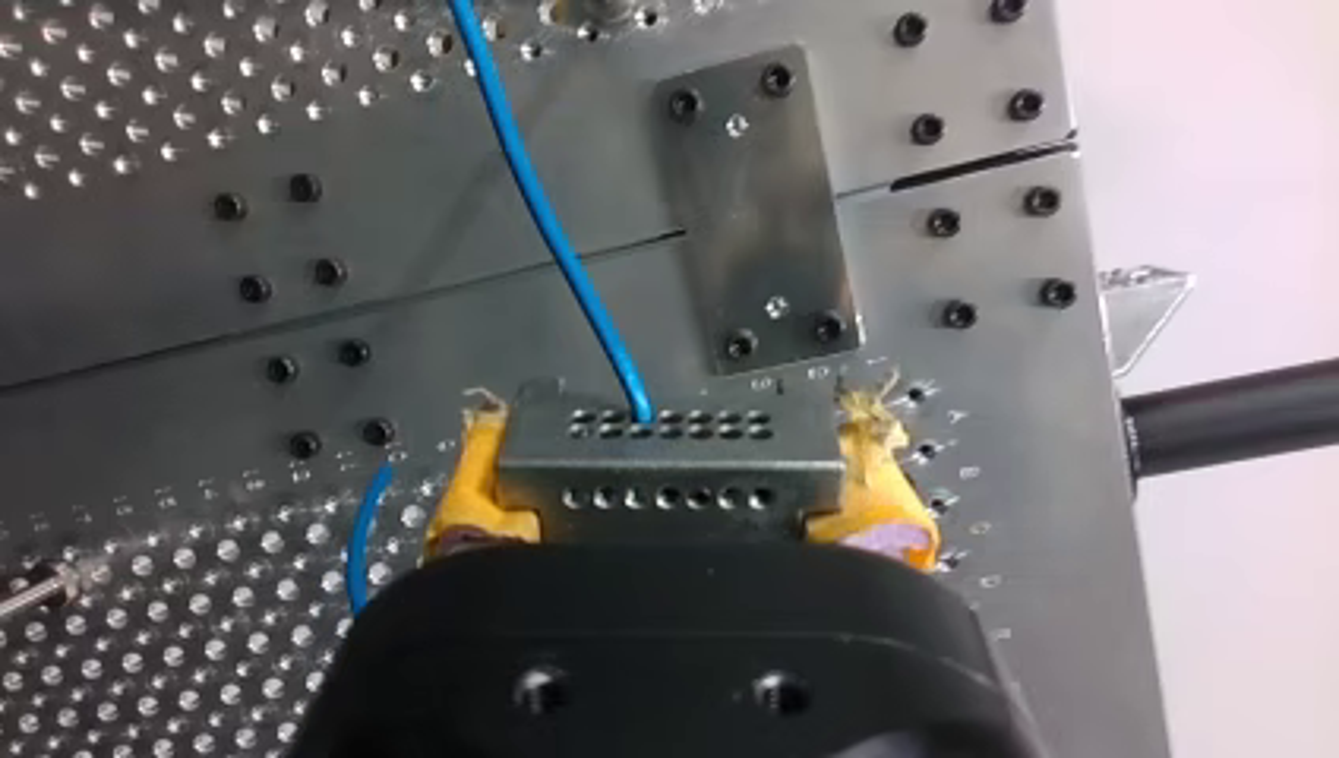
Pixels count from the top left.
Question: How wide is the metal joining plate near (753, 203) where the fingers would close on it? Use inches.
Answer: approx. 2.0 inches

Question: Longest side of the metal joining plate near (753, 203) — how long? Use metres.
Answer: approx. 0.103 metres

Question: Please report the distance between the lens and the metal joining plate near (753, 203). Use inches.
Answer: approx. 12.8 inches

